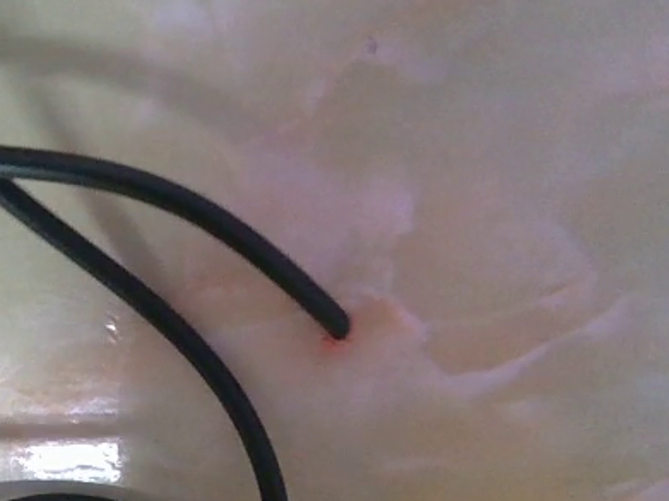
Measure how far the spot at (5, 440) and the spot at (596, 156) are from each other. [inches] Answer in a sentence.
Answer: That's roughly 3.3 inches.
The spot at (440, 378) and the spot at (580, 9): distance? [inches] Tell me briefly.
Answer: Just about 1.7 inches.
Distance of the spot at (580, 9) from the lens? [inches] Tell me briefly.
Answer: About 2.8 inches.
